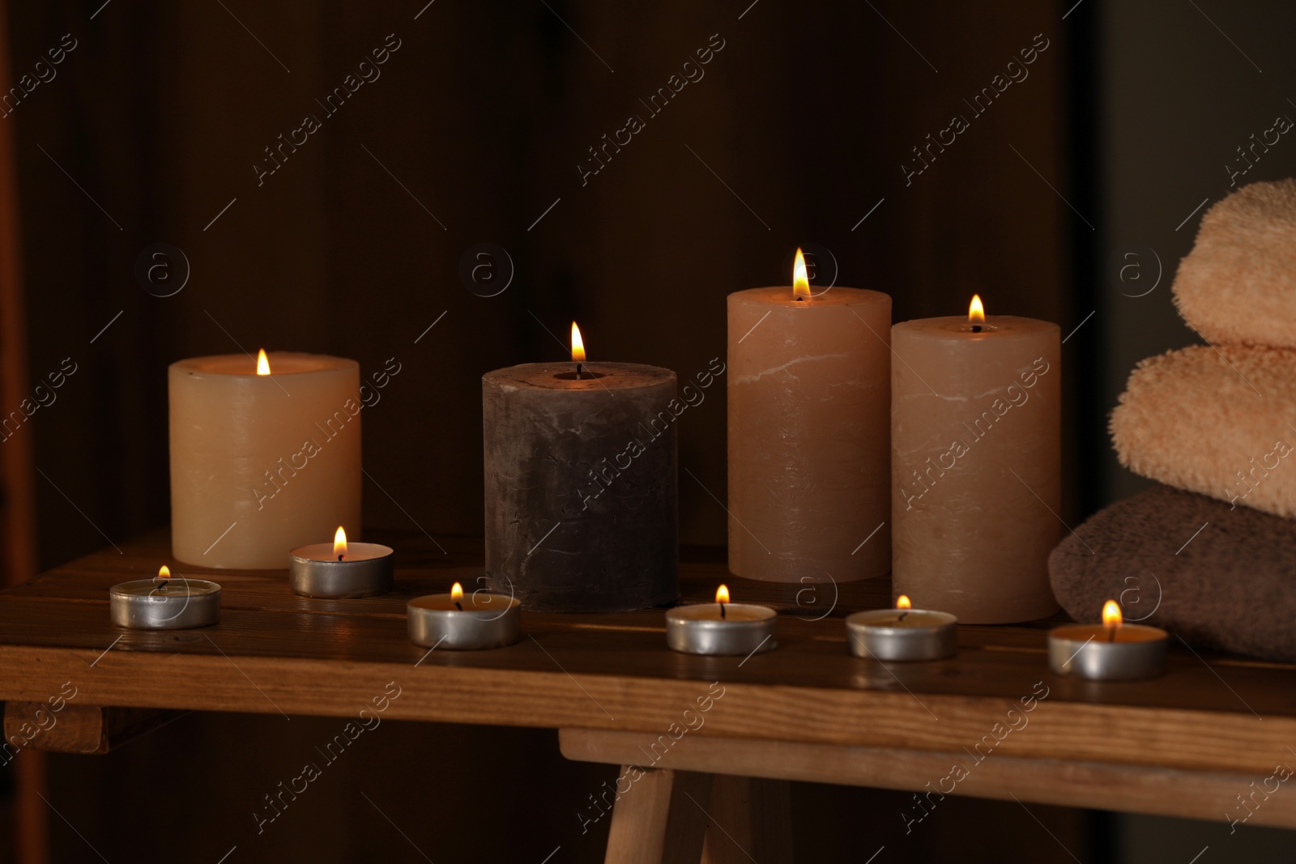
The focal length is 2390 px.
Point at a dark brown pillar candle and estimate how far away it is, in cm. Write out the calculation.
Location: (581, 485)
Endpoints: (573, 363), (591, 609)
Apparent size = √((591 - 573)² + (609 - 363)²) = 247 px
Real size ≈ 9.1 cm
Distance = focal length × real size / apparent size = 2390 × 9.1 / 247 = 88.1 cm
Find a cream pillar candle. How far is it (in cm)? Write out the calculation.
Location: (809, 434)
Endpoints: (799, 250), (809, 579)
Apparent size = √((809 - 799)² + (579 - 250)²) = 329 px
Real size ≈ 12.7 cm
Distance = focal length × real size / apparent size = 2390 × 12.7 / 329 = 92.3 cm
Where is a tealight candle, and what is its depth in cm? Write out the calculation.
Location: (1108, 649)
Endpoints: (1049, 648), (1164, 649)
Apparent size = √((1164 - 1049)² + (649 - 648)²) = 115 px
Real size ≈ 3.8 cm
Distance = focal length × real size / apparent size = 2390 × 3.8 / 115 = 79.0 cm
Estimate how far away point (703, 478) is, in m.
1.11
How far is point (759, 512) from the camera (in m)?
0.93
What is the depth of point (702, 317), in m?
1.09
